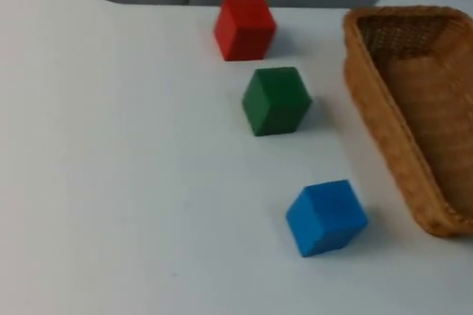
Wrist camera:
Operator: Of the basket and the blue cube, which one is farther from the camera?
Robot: I'd go with the basket.
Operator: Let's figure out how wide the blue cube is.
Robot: It's about 0.07 metres across.
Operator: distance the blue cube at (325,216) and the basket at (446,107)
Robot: My estimate is 0.30 metres.
